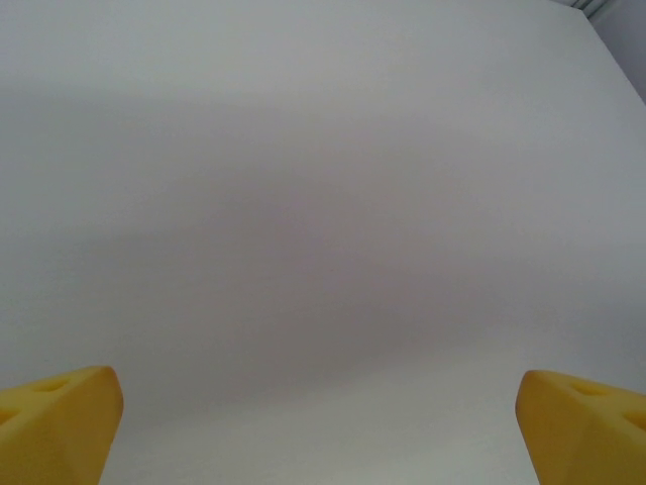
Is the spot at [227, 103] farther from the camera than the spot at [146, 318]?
yes
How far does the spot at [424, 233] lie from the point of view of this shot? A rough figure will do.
300 mm
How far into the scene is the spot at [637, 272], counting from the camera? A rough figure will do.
393 mm
